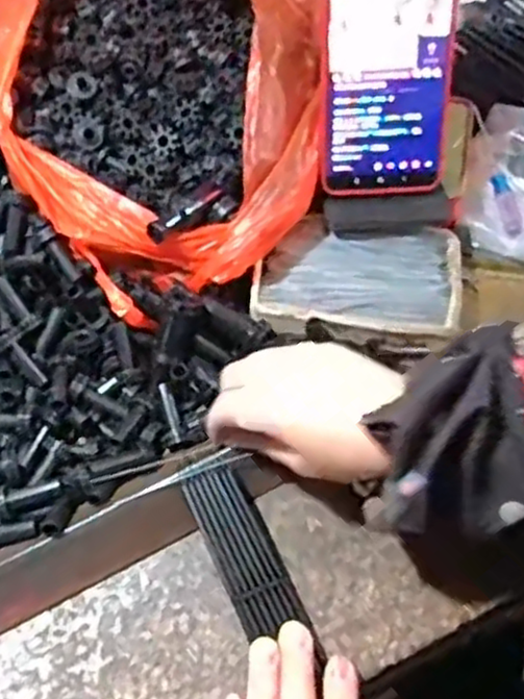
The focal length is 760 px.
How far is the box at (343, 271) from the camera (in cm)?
48.7
